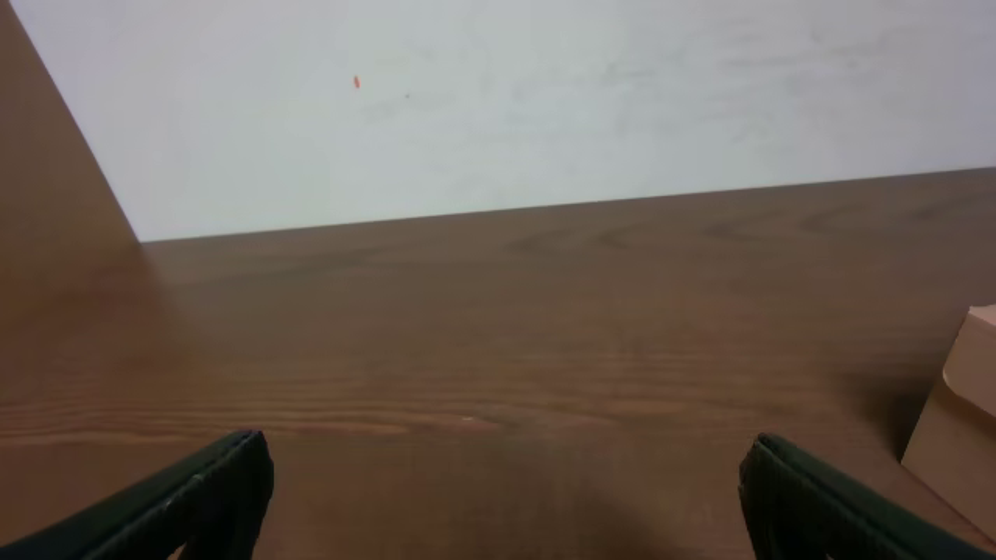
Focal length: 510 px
Does the cardboard at (950, 458) appear on the left or right relative to the tool tip?
a: left
b: right
b
if the hand moves 5 centimetres straight ahead, does it still fall short of the cardboard at (950, 458)
a: Yes
b: No
a
